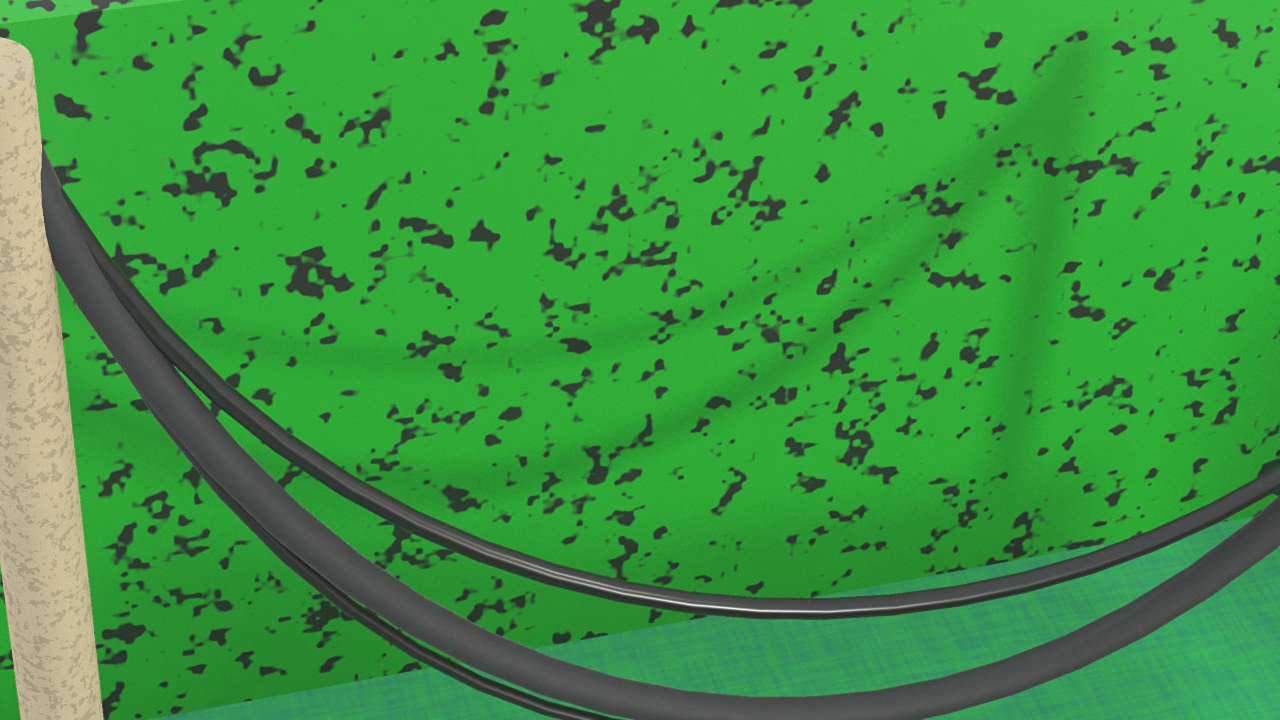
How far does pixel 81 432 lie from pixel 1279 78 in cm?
44.2

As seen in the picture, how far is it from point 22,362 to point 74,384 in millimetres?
247

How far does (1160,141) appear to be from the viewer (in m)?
1.13

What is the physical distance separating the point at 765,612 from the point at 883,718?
67 millimetres

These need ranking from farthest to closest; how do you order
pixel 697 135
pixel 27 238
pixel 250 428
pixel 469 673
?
pixel 697 135 → pixel 469 673 → pixel 250 428 → pixel 27 238

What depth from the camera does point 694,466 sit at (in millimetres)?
1175

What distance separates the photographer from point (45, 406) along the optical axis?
832mm

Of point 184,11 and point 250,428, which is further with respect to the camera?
point 184,11

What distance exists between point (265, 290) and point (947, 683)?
264 mm

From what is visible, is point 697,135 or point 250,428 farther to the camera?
point 697,135

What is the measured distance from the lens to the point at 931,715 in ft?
3.28

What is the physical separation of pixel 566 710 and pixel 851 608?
93mm

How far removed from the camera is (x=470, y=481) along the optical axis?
114.7 cm

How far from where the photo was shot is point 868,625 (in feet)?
4.04

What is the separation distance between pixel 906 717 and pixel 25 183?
14.01 inches

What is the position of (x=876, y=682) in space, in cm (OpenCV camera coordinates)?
(9.1, 12.4, 121.0)

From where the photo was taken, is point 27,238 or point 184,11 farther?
point 184,11

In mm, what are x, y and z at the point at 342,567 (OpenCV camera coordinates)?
(-85, 59, 902)

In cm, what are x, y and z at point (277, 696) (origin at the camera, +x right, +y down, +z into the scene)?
(-13.7, 12.7, 119.2)

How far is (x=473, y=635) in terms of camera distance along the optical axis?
935 mm

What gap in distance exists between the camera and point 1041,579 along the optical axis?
97.2cm

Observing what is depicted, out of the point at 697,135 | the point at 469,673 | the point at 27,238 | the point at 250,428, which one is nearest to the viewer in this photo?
the point at 27,238

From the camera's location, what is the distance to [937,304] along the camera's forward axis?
115.5 centimetres
